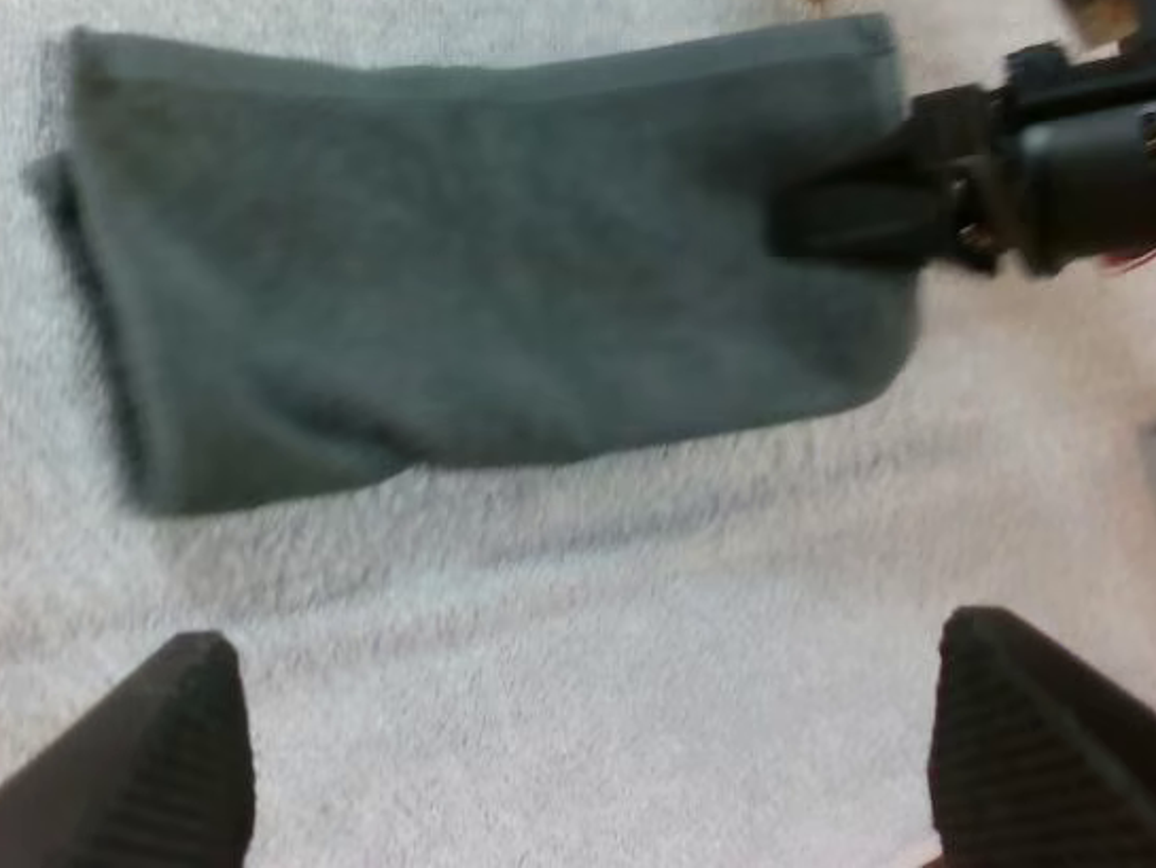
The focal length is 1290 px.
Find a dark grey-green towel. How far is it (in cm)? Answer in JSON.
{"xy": [361, 274], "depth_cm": 41.2}
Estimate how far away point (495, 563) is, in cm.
41.6
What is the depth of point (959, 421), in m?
0.539
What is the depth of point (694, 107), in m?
0.458
